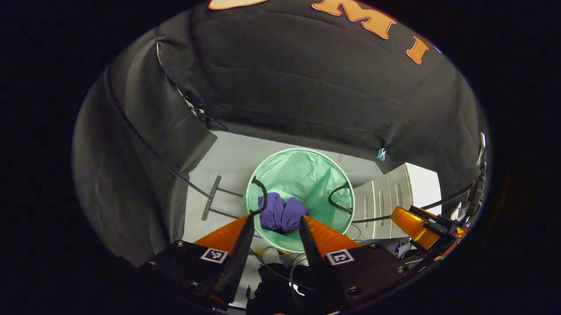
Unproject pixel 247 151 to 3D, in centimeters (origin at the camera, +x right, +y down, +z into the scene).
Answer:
(-20.7, -5.8, 87.5)

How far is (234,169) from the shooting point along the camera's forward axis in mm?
814

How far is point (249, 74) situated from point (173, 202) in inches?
36.98

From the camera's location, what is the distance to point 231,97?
64.3cm

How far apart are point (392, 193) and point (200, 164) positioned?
1.066 metres

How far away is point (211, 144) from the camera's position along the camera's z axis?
0.910 metres

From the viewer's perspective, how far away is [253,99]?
25.70 inches

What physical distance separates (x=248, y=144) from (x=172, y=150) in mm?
497

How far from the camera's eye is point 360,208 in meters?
0.577

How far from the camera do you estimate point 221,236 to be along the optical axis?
9.1cm

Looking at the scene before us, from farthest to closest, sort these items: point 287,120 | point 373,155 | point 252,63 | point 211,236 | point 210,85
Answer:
point 373,155 > point 287,120 > point 210,85 > point 252,63 > point 211,236

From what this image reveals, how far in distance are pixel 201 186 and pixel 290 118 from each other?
694 millimetres

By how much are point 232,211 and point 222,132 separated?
1.984 feet

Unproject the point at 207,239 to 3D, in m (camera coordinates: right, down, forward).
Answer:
(-0.057, 0.072, 0.082)

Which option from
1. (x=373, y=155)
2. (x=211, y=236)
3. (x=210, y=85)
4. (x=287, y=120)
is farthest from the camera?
(x=373, y=155)

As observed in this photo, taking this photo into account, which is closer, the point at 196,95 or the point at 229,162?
the point at 196,95

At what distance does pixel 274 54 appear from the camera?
41.7 cm

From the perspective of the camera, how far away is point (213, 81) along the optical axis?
0.541 m

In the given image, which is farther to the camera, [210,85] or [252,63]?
[210,85]

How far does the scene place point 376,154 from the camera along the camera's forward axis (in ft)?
3.059

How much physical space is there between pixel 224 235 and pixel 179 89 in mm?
793

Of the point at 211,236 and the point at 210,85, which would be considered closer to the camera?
the point at 211,236

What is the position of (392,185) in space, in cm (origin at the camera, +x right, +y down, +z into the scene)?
(47.9, 12.4, 44.2)
